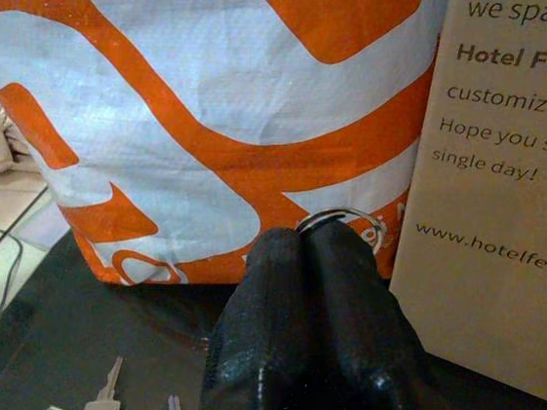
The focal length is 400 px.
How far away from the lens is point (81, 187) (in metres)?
0.257

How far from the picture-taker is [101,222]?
0.276 meters

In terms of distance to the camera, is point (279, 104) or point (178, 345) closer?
point (279, 104)

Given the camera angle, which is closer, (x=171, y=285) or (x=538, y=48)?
(x=538, y=48)

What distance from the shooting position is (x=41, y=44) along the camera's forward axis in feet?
0.654

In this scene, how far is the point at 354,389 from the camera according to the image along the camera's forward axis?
0.057 m

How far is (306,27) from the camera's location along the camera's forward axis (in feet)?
0.537

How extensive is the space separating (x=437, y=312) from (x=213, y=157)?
15.9cm

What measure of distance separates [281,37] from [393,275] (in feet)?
0.484

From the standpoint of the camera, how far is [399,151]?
21.0 cm

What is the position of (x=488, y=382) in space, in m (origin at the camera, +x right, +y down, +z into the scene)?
(0.138, 0.115, 0.257)

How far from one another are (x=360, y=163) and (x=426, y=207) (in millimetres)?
42

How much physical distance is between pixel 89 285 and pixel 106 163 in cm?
16.0

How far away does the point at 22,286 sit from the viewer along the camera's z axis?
1.164ft

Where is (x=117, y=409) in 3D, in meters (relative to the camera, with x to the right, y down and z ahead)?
(-0.105, 0.137, 0.263)

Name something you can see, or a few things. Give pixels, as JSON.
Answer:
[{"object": "thin metal ring", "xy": [340, 212]}]

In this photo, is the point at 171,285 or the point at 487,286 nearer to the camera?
the point at 487,286

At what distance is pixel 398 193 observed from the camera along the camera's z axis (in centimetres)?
22.9
